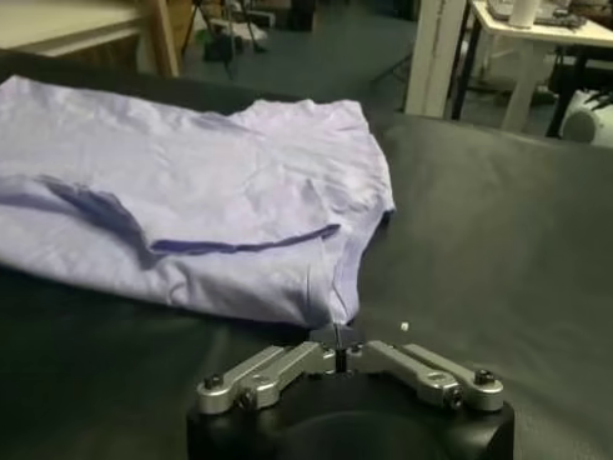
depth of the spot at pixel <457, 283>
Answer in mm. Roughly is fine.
309 millimetres
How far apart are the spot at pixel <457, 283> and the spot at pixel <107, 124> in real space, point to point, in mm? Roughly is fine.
431 millimetres
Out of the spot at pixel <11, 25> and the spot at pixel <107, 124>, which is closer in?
the spot at pixel <107, 124>
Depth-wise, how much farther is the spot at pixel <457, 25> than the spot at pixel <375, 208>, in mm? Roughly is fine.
733 millimetres
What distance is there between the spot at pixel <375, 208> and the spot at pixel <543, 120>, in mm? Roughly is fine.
3027 millimetres
